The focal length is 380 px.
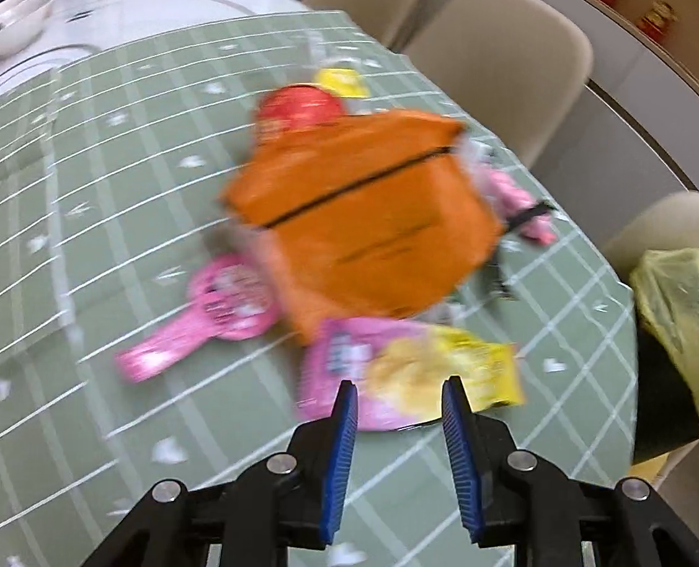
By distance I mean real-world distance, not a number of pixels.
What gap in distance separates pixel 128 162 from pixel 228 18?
1.068 ft

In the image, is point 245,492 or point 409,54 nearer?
point 245,492

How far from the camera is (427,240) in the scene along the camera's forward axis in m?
0.211

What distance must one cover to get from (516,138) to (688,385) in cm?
68.4

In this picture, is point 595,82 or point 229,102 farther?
point 595,82

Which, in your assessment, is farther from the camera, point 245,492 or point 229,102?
point 229,102

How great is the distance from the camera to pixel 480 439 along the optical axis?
3.17 inches

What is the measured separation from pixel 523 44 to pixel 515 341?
0.773 meters

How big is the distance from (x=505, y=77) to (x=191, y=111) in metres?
0.727

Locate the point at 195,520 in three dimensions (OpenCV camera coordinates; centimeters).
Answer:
(-3.4, 4.9, 6.4)

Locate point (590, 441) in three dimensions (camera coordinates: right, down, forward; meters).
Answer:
(0.177, 0.118, 0.225)

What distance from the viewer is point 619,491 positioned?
54mm

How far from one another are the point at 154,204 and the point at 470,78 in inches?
31.89

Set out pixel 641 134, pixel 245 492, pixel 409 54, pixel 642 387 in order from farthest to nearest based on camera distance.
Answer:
1. pixel 409 54
2. pixel 641 134
3. pixel 642 387
4. pixel 245 492

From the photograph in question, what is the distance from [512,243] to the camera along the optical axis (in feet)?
1.007

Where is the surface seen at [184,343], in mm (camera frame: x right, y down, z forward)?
(-89, 31, 188)

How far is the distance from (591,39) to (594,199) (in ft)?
1.457

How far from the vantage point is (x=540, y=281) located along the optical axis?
29.2cm

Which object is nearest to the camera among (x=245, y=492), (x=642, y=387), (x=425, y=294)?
(x=245, y=492)

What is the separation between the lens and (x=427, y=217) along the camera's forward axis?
208mm

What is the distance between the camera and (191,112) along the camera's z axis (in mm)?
304

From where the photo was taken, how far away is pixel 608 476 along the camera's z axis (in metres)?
0.212

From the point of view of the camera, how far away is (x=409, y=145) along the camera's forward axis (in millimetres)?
196
